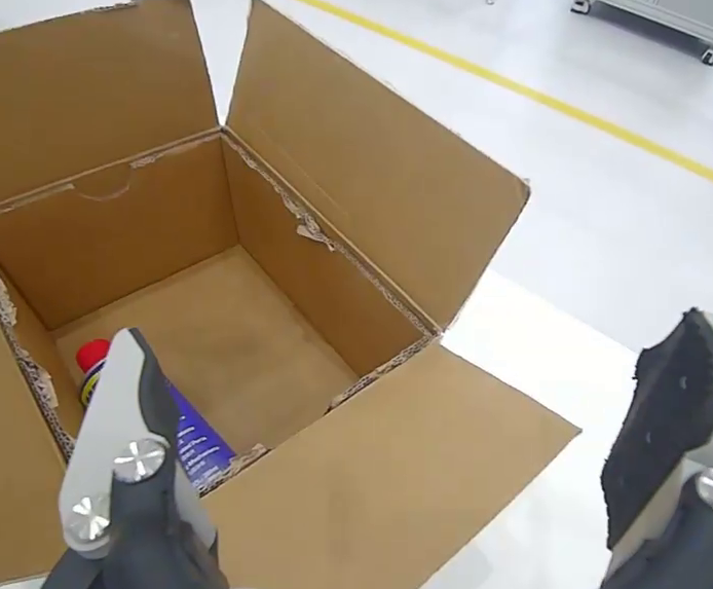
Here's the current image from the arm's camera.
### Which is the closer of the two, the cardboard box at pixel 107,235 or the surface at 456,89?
The cardboard box at pixel 107,235

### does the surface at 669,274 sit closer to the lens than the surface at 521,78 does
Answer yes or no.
Yes

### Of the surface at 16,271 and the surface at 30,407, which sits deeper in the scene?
The surface at 16,271

